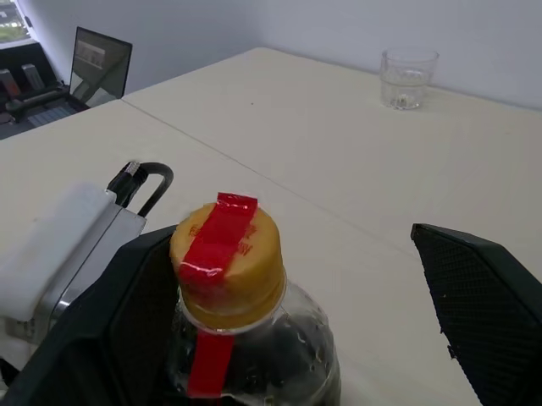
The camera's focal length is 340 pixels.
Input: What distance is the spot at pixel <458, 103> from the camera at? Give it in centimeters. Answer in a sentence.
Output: The camera sees the spot at pixel <458, 103> at a depth of 52.6 centimeters.
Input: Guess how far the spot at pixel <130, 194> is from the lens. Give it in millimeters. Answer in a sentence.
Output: Seen from the camera, the spot at pixel <130, 194> lies at a depth of 135 millimeters.
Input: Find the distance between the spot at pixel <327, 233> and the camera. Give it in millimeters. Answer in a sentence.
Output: Measured from the camera, the spot at pixel <327, 233> is 333 millimeters away.
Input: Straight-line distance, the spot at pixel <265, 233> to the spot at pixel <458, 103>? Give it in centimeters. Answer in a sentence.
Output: As the crow flies, the spot at pixel <265, 233> to the spot at pixel <458, 103> is 56.4 centimeters.
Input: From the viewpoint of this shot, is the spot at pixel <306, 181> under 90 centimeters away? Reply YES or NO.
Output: YES
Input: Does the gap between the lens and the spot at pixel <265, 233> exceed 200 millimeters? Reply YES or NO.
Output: NO
